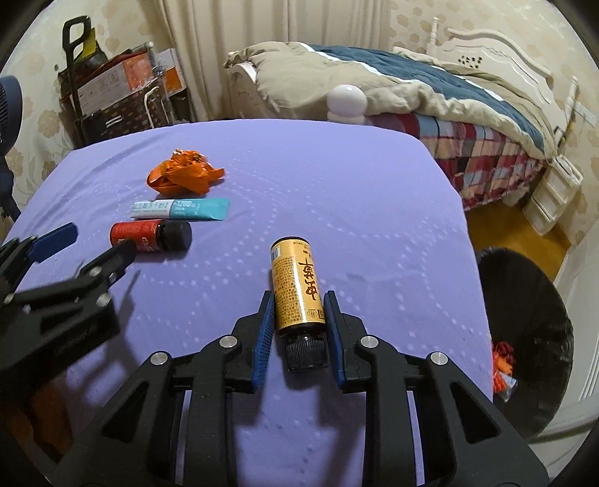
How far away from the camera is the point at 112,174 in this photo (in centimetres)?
23.3

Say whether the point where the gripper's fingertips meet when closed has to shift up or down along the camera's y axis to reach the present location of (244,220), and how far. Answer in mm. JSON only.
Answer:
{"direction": "up", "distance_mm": 53}

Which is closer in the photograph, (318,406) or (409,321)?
(318,406)

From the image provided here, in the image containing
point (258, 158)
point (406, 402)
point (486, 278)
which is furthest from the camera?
point (486, 278)

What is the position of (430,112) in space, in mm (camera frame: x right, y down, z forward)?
(270, -268, 366)

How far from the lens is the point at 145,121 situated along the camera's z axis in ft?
2.545

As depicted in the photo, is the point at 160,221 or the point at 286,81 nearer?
the point at 160,221

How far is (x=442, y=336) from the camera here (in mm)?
106

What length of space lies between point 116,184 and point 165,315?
0.209m

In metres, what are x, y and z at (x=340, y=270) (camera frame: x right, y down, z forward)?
(0.024, 0.017, 0.138)

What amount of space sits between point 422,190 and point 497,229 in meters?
1.330

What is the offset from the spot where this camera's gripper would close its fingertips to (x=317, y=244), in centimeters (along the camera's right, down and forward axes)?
(1.1, -3.5, 2.3)

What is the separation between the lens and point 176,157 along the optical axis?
172 millimetres

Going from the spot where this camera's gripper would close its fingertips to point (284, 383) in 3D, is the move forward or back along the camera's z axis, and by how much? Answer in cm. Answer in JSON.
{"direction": "back", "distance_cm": 3.1}

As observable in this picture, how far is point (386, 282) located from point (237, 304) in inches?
3.51

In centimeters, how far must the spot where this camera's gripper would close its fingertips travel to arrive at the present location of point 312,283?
2.3

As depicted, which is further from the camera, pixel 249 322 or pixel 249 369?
pixel 249 322

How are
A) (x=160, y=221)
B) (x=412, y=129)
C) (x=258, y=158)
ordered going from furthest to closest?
(x=412, y=129) → (x=258, y=158) → (x=160, y=221)

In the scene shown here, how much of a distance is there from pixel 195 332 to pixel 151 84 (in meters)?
1.369

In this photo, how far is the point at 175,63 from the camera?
3.472 ft

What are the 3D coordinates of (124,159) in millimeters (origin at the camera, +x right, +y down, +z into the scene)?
(-265, -124, 257)

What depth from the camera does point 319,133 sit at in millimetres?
257

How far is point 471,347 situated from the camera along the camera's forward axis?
0.323ft

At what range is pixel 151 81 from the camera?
0.869 meters

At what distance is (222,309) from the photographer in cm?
12.4

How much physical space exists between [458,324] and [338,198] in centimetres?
12.8

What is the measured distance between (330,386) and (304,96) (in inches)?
16.47
